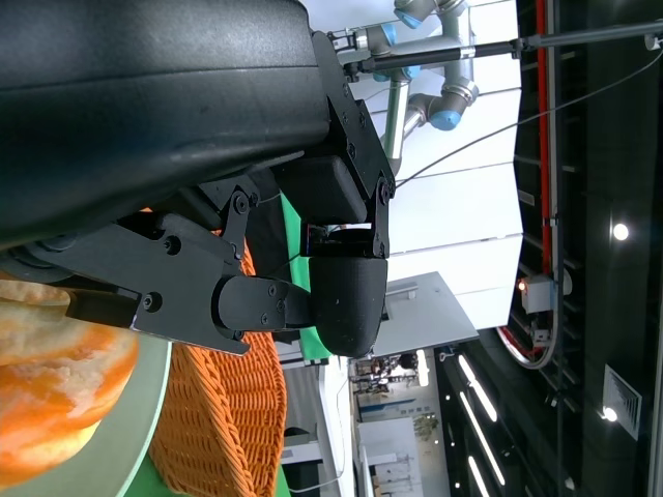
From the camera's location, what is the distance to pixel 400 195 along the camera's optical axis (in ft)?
7.476

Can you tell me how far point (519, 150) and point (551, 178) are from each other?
708mm

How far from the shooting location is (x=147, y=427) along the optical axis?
0.206m

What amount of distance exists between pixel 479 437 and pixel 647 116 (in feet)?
14.804

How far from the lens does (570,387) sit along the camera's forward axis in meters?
4.911

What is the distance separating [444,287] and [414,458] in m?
4.777

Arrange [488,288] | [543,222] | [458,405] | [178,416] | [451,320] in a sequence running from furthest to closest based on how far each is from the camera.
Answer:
[458,405] → [543,222] → [488,288] → [451,320] → [178,416]

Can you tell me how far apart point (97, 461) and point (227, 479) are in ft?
0.619

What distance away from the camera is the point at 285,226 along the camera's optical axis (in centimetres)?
93.6

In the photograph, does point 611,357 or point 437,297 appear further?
point 611,357

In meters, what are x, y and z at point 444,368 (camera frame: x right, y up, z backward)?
(1.482, -1.633, -5.573)

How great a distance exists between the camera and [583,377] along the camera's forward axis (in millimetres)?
4560

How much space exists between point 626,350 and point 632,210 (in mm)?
1405

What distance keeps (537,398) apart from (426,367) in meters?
1.622

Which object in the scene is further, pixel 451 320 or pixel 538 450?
pixel 538 450

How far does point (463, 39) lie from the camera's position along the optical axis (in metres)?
1.637

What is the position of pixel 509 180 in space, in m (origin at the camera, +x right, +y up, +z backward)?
(0.948, 0.381, -2.227)

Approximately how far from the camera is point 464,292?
7.998ft

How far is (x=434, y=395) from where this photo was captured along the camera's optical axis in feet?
18.174

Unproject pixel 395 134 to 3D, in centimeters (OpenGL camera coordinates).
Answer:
(21.5, 43.0, -150.6)

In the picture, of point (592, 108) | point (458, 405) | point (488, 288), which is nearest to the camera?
point (488, 288)

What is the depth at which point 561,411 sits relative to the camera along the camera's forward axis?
483.5cm

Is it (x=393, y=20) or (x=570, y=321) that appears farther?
(x=570, y=321)
